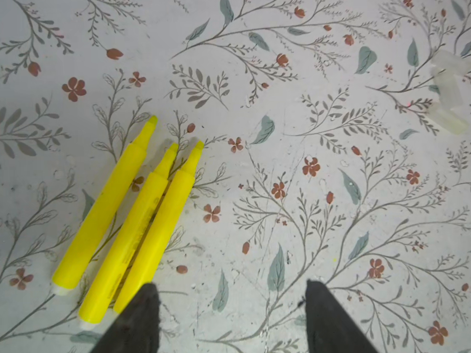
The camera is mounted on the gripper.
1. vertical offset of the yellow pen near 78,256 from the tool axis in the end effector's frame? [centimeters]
down by 5.2 centimeters
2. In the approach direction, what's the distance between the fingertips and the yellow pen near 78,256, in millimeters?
62 millimeters
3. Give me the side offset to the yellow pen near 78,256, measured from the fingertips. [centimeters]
left by 9.9 centimeters
